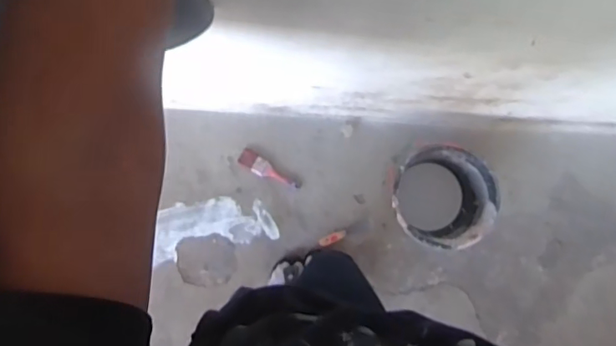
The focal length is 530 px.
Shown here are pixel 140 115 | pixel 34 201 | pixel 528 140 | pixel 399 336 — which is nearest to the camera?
pixel 34 201

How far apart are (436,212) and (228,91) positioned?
0.991 metres

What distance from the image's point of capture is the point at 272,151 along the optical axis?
1.630 meters

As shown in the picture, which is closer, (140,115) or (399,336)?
(140,115)

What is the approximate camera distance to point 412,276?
5.361 ft

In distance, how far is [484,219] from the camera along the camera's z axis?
1.485 metres

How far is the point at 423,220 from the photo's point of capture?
2107 millimetres

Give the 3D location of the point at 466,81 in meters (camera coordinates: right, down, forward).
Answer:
(0.340, -0.198, 1.176)

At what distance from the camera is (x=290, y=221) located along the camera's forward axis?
1631mm

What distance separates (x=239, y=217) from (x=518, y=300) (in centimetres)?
88.1

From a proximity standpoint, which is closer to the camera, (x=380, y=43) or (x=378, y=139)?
(x=380, y=43)

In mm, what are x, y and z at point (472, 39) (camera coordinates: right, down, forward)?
(279, -228, 931)

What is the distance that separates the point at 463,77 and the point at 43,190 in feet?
3.460

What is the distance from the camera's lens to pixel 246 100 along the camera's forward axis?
1517 mm

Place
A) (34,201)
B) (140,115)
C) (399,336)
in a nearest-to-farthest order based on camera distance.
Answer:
1. (34,201)
2. (140,115)
3. (399,336)

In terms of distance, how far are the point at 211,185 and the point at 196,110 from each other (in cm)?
23.5

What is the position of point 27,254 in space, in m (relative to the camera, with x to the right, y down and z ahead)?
(-0.119, 0.034, 0.217)

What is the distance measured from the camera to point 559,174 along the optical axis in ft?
5.697

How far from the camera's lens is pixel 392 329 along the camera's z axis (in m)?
0.589

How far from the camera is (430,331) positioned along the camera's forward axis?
576mm

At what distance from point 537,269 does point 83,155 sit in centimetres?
167.0

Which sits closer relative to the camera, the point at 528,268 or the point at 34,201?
the point at 34,201

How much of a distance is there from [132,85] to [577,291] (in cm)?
171.1
